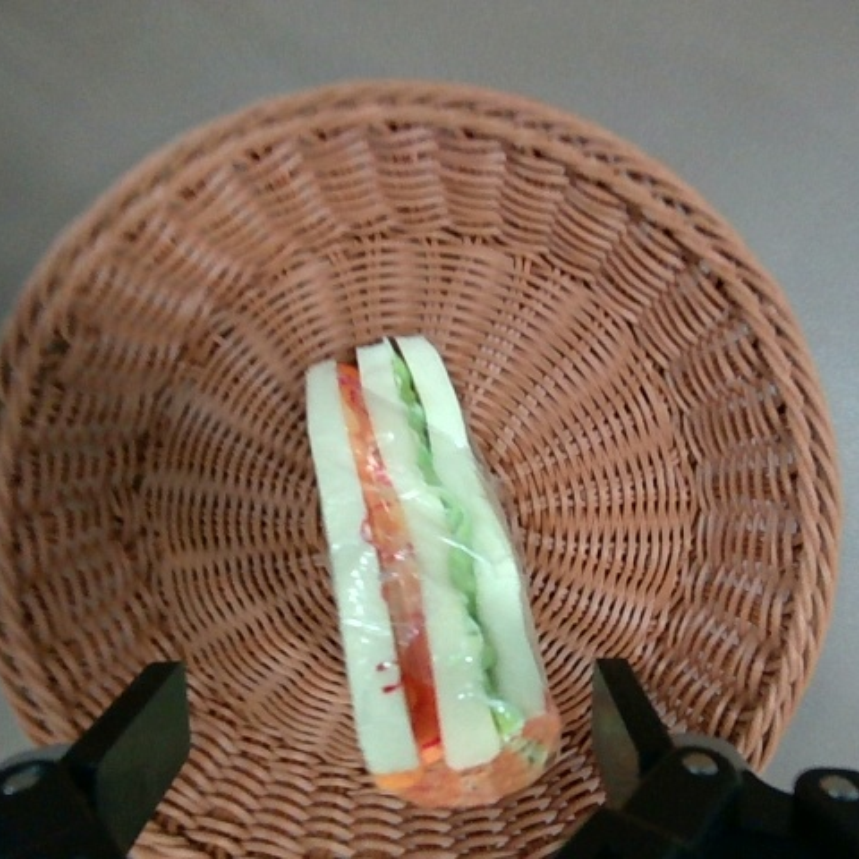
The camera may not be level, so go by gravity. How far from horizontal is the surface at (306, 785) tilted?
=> 48 deg
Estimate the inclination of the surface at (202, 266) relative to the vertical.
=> 31 deg
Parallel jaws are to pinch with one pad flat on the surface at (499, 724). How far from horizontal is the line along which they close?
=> 64 deg
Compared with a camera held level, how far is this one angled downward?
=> 83 deg
